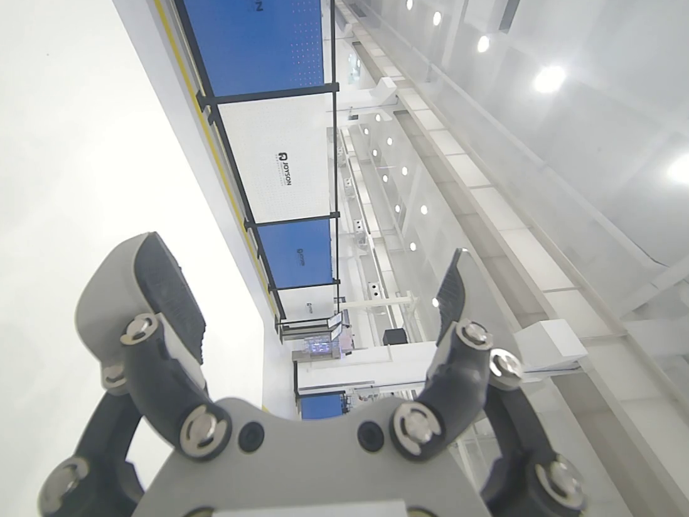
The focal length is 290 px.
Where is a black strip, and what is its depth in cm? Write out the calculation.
Location: (238, 98)
Opposite edges: (206, 102), (339, 86)
Size in the image = sqrt((339 - 206)**2 + (102 - 86)**2) = 134 px
Physical size ~ 99.2 cm
Distance from the camera = focal length * physical size / size in the image = 290 * 99.2 / 134 = 214.7 cm
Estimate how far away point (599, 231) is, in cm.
274.1
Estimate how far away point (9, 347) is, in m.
0.186
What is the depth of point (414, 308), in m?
4.915
